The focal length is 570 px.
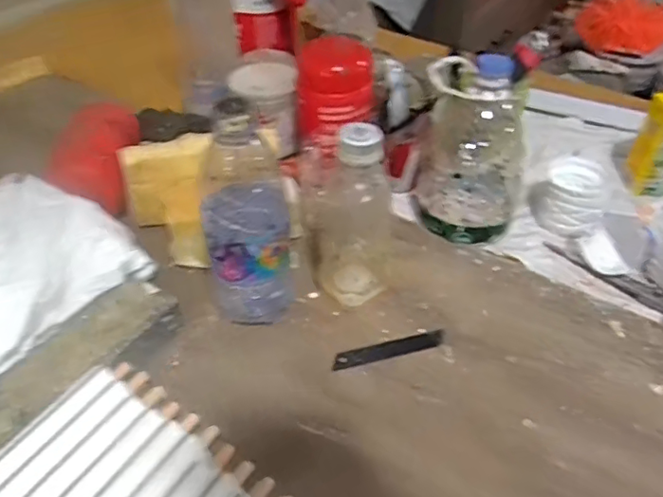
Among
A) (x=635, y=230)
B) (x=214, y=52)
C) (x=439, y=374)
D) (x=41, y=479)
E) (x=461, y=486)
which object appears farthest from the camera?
(x=214, y=52)

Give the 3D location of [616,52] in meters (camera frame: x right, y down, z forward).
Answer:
(0.837, -0.576, 1.682)

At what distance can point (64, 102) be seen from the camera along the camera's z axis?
710 mm

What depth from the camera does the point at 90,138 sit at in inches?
22.27

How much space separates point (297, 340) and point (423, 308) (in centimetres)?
11.5

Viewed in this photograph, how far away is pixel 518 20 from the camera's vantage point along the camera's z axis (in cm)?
163.2

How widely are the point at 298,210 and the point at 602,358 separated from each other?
0.299 metres

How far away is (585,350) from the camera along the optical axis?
47.6cm

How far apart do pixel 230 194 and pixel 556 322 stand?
299 millimetres

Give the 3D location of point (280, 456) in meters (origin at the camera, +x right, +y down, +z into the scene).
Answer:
(-0.036, 0.147, 0.404)

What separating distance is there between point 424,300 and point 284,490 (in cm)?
20.6

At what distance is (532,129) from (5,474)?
648 mm

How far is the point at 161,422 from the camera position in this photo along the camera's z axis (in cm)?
37.7

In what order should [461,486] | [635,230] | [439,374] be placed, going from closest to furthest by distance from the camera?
[461,486] < [439,374] < [635,230]

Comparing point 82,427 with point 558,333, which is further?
point 558,333

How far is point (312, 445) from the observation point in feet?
1.348

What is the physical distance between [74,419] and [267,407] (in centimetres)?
13.4

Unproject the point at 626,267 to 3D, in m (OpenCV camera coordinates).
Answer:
(0.277, 0.018, 0.537)

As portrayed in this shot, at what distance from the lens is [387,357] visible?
47.1cm

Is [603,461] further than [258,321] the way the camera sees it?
No

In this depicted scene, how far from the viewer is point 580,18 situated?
74.61 inches

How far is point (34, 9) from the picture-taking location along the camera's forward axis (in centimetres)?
86.2
